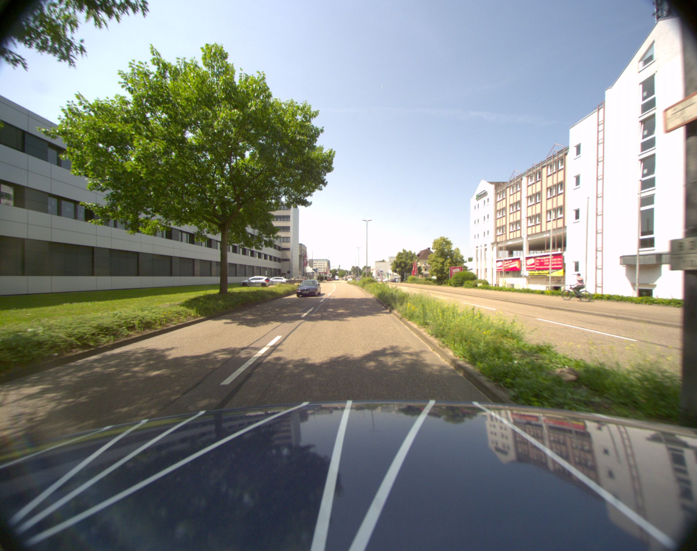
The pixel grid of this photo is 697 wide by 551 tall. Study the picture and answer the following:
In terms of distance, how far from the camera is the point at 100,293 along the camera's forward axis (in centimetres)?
1698

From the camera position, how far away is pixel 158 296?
1638 cm

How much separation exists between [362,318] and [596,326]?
848 cm

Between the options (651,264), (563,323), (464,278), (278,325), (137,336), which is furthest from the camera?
(464,278)

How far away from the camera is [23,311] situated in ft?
31.8

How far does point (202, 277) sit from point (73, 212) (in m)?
12.9

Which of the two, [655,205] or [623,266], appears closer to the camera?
[655,205]

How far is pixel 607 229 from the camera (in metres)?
20.8

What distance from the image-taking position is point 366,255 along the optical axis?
1481 inches

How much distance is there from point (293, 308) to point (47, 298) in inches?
547

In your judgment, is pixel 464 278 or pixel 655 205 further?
pixel 464 278

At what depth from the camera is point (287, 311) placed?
1205cm

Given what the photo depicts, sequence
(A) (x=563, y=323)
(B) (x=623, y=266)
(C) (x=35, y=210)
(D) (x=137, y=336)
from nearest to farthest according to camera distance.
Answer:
(D) (x=137, y=336), (A) (x=563, y=323), (C) (x=35, y=210), (B) (x=623, y=266)

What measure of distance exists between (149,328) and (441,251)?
44048 millimetres

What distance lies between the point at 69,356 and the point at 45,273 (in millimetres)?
17457

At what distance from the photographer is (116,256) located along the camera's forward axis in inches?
812

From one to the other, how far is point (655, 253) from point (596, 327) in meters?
16.2

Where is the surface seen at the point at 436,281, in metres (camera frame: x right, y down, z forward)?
(17.09, 0.72, 48.09)

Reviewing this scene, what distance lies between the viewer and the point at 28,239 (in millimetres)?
14572

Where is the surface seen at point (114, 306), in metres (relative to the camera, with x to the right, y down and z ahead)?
(-11.28, 1.37, 11.72)

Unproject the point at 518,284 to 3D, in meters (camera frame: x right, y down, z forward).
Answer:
(25.10, 0.99, 36.44)

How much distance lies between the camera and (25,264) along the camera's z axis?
14.6m

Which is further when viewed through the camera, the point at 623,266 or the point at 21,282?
the point at 623,266
